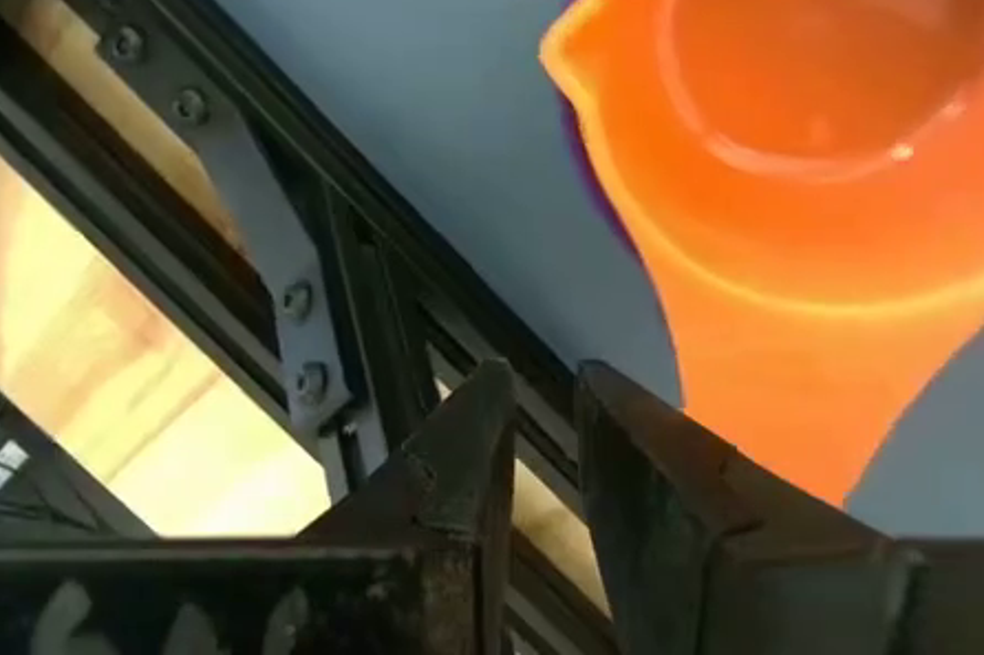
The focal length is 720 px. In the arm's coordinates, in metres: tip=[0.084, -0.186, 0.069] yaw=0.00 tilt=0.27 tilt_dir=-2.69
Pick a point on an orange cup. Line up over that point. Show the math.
Orange cup: pixel (861, 45)
Going straight down, the gripper lands at: (587, 234)
Gap right in the picture ≈ 0.048 m
Gap up in the picture ≈ 0.043 m
Picture right, in the arm's axes = (cos(yaw), sin(yaw)) = (cos(0.00), sin(0.00)) = (1.000, 0.000)
Picture up, in the arm's axes = (-sin(yaw), cos(yaw)) = (0.000, 1.000)
Move = gap right × picture right + gap up × picture up = 0.048 × (1.000, 0.000) + 0.043 × (0.000, 1.000) = (0.048, 0.043) m
New position = tip + move = (0.084, -0.186) + (0.048, 0.043) = (0.132, -0.143) m
Length of the move = √(0.048² + 0.043²) = 0.064 m
Lined up to begin with (within 0.02 m)? 0.064 ≥ 0.02, so no
